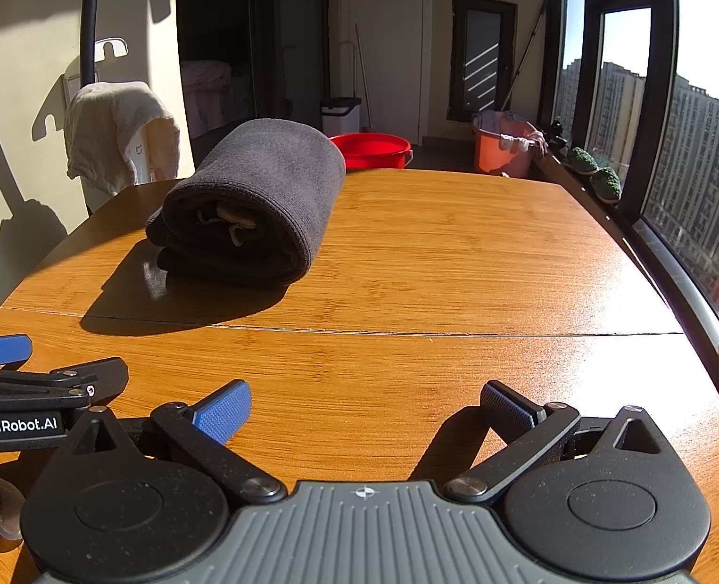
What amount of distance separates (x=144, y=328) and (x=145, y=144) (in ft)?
1.404

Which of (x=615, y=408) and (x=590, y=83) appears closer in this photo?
(x=615, y=408)

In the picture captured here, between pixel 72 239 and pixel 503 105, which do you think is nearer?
pixel 72 239

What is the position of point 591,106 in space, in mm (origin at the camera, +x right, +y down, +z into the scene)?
(1158, -946, 1299)

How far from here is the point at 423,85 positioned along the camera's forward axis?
2061 millimetres

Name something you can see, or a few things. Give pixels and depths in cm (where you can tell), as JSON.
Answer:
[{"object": "orange bucket", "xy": [502, 151], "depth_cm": 168.0}, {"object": "table", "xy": [456, 273], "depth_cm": 23.5}, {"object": "red basin", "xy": [371, 151]}]

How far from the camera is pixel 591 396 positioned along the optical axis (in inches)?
5.85

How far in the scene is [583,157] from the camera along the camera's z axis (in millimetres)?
1347

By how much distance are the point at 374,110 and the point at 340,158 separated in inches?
88.57

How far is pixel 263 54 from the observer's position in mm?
1361

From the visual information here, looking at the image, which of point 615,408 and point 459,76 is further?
point 459,76

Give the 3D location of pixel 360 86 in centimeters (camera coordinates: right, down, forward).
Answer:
(0.3, -140.4, 210.8)

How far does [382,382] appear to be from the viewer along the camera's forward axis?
165mm

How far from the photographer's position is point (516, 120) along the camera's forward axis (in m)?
1.844

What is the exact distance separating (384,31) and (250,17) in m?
1.026

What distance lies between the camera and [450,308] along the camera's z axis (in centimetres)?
20.5

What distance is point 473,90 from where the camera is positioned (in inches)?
80.17

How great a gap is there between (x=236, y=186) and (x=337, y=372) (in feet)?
0.370
